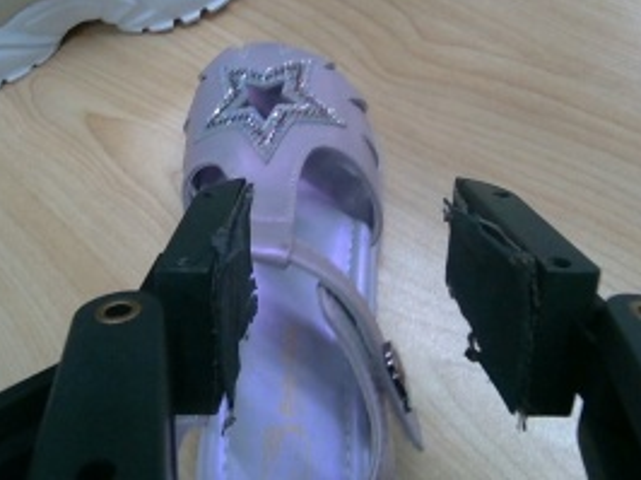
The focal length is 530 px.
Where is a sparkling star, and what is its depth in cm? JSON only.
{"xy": [268, 102], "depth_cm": 17.2}
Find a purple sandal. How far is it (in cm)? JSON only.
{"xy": [278, 133], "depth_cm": 16.3}
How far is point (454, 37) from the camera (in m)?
0.238
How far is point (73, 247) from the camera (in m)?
0.209
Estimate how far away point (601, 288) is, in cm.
17.8
